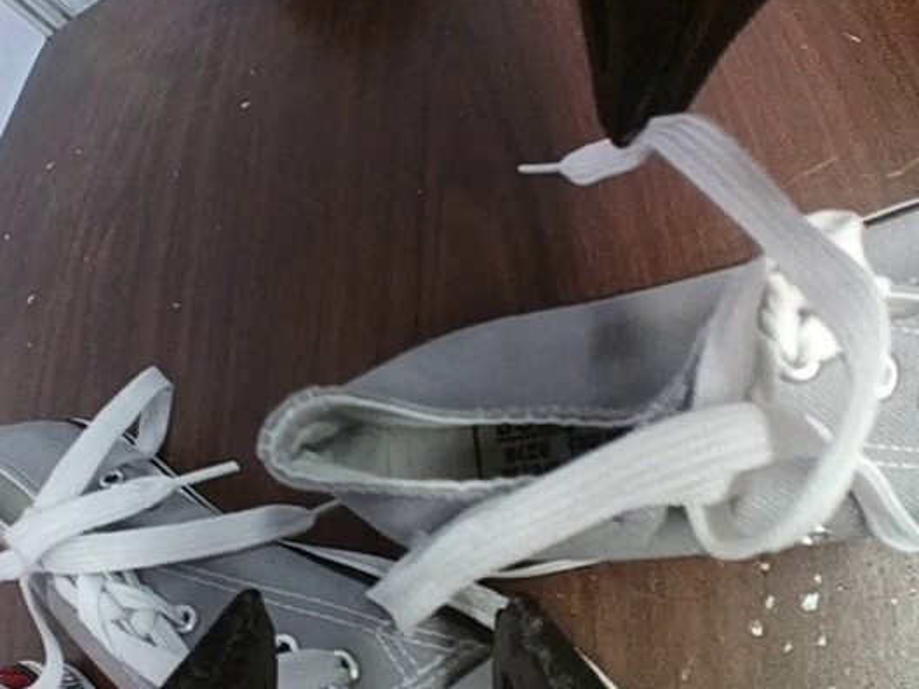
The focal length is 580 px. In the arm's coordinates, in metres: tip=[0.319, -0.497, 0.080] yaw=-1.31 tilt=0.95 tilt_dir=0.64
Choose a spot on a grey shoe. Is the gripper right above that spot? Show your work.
Grey shoe: pixel (723, 413)
Going straight down, the gripper lands at: (396, 617)
Error right in the image ≈ 0.058 m
Error up in the image ≈ 0.027 m
Image right, in the arm's axes = (cos(yaw), sin(yaw)) = (cos(-1.31), sin(-1.31)) = (0.258, -0.966)
Image up, in the arm's axes = (-sin(yaw), cos(yaw)) = (0.966, 0.258)
Move = error right · image right + error up · image up = 0.058 · (0.258, -0.966) + 0.027 · (0.966, 0.258) = (0.041, -0.049) m
New position = tip + move = (0.319, -0.497) + (0.041, -0.049) = (0.360, -0.546) m
Length of the move = √(0.041² + (-0.049)²) = 0.064 m
Lined up (within 0.02 m)? 0.064 ≥ 0.02, so no
